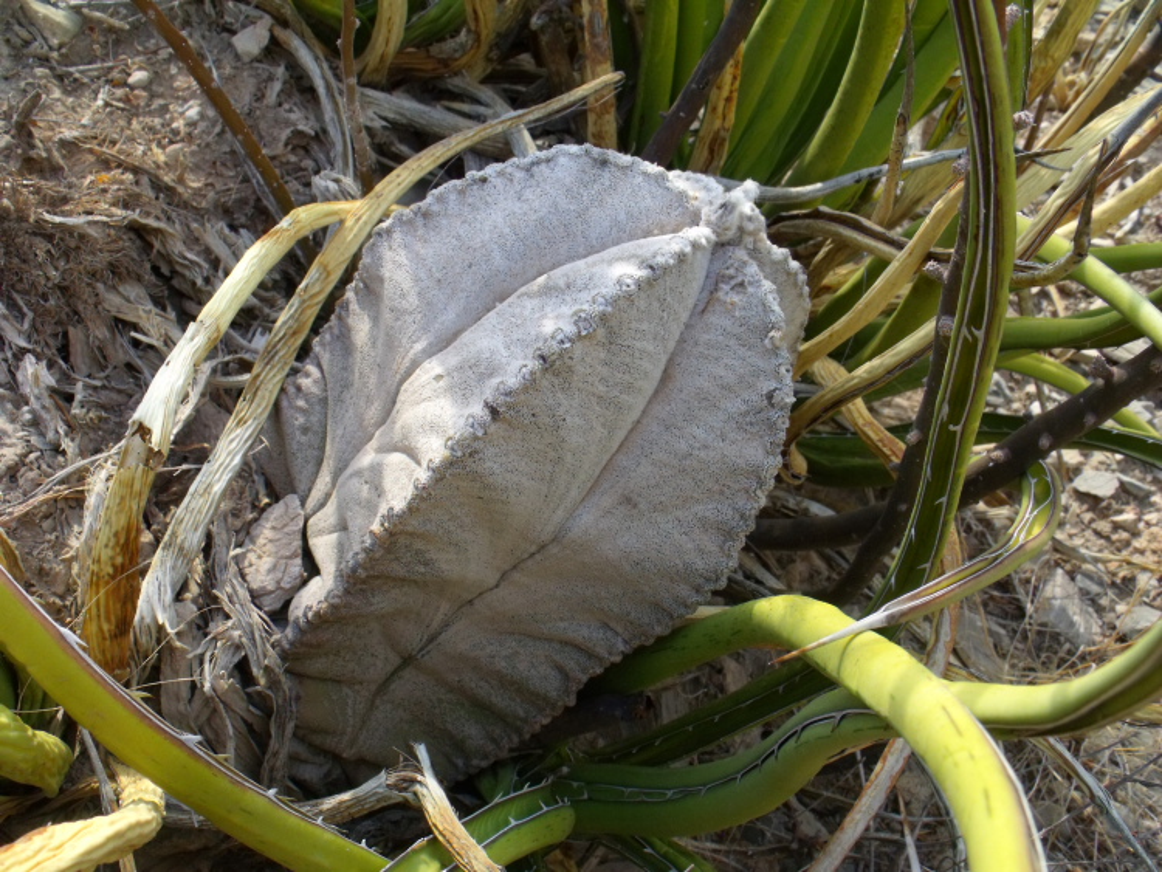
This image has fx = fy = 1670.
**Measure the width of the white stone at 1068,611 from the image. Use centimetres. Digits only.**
1.5

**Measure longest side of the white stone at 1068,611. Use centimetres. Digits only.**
2.4

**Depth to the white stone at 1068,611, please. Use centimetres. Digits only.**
51.3

